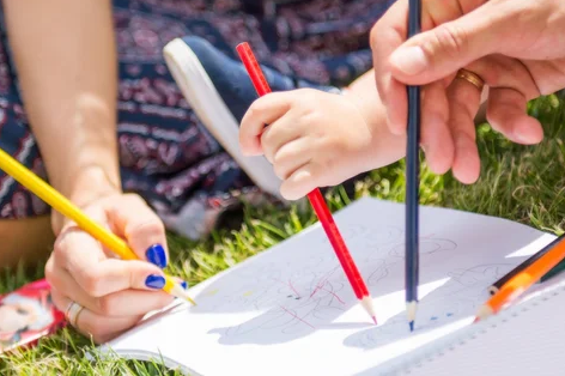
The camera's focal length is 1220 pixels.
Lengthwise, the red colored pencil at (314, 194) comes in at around 167 mm.
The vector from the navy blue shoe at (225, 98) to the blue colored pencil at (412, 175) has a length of 255 mm.
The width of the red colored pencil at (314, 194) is 6 mm.
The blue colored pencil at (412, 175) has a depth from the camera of 595 mm.
